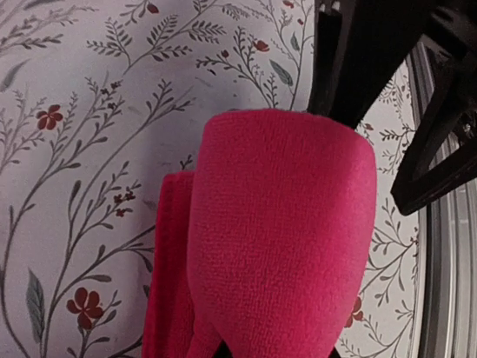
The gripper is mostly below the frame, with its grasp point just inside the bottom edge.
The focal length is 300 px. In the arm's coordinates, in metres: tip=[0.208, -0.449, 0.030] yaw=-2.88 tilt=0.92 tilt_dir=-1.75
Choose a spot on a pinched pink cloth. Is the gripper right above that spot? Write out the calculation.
Pinched pink cloth: at (263, 232)
Spot straight below the gripper: (240, 337)
Error right in the picture ≈ -0.019 m, ignoring height (the point only appears right of the landing spot because of the viewpoint)
Error up in the picture ≈ 0.034 m
Picture right, in the arm's axes = (cos(yaw), sin(yaw)) = (cos(-2.88), sin(-2.88)) = (-0.966, -0.259)
Picture up, in the arm's axes = (-sin(yaw), cos(yaw)) = (0.259, -0.966)
Move = error right × picture right + error up × picture up = -0.019 × (-0.966, -0.259) + 0.034 × (0.259, -0.966) = (0.027, -0.028) m
Goal = tip + move = (0.208, -0.449) + (0.027, -0.028) = (0.235, -0.477) m
Distance to move = √(0.027² + (-0.028)²) = 0.039 m
Lined up (within 0.02 m)? 0.039 ≥ 0.02, so no
